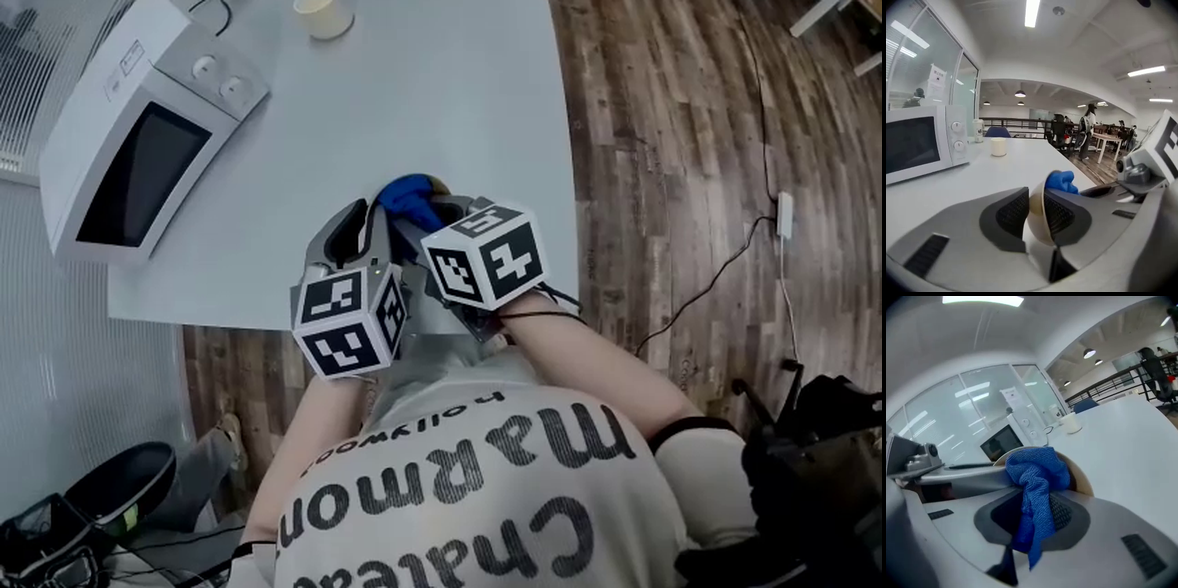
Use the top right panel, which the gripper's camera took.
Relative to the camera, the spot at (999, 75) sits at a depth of 1.80 m.
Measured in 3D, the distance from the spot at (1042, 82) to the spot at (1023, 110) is 2.34 m.
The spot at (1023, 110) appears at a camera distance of 4.31 m.
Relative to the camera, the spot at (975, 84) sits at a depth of 1.61 m.
